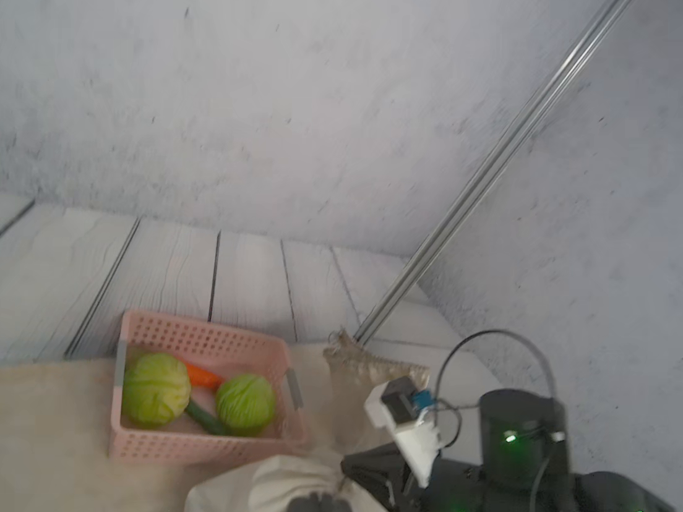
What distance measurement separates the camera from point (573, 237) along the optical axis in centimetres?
83.2

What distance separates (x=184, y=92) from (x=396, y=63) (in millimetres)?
325

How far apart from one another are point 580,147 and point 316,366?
67.0cm

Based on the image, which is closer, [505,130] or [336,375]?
[336,375]

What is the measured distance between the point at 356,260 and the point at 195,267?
380 mm

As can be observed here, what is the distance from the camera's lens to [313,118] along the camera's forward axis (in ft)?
2.078

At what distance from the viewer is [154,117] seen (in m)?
0.498

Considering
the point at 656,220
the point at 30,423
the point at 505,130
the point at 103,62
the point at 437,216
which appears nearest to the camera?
the point at 103,62

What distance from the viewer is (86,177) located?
1.629 ft

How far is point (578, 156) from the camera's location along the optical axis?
847mm

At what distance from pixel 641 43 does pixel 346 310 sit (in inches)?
28.10

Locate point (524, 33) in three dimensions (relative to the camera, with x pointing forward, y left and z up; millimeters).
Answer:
(751, -306, 352)

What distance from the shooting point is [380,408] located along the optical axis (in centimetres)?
39.3

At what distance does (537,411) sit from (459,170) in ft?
1.988

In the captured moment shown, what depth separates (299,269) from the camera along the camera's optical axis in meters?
0.828

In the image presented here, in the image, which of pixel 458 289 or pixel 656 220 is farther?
pixel 458 289

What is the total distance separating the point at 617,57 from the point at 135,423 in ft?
3.278

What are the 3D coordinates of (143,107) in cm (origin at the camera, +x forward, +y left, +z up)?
(48.4, 23.9, 16.6)

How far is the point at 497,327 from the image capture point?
2.988ft

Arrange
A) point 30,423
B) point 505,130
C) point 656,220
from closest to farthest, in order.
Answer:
1. point 30,423
2. point 656,220
3. point 505,130

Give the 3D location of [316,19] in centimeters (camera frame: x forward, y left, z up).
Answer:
(53.7, 3.4, 28.0)

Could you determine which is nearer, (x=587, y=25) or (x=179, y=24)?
(x=179, y=24)

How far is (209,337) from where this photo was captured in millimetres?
697
